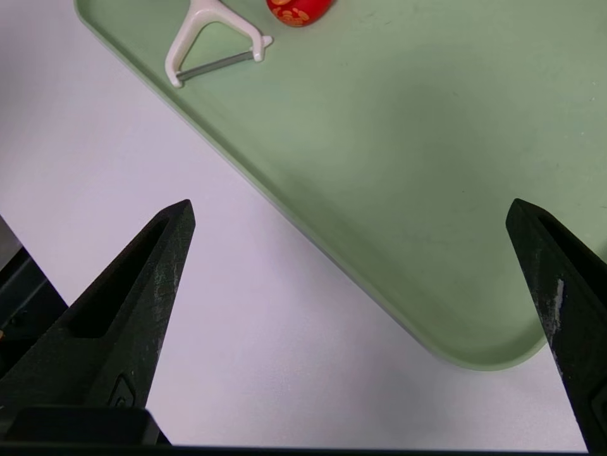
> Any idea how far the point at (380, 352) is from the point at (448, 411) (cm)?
Roughly 4.3 centimeters.
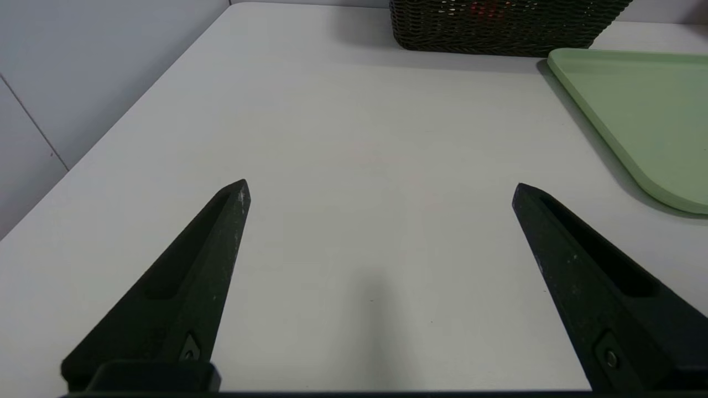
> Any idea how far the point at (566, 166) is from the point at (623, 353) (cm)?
Roughly 24.2 centimeters.
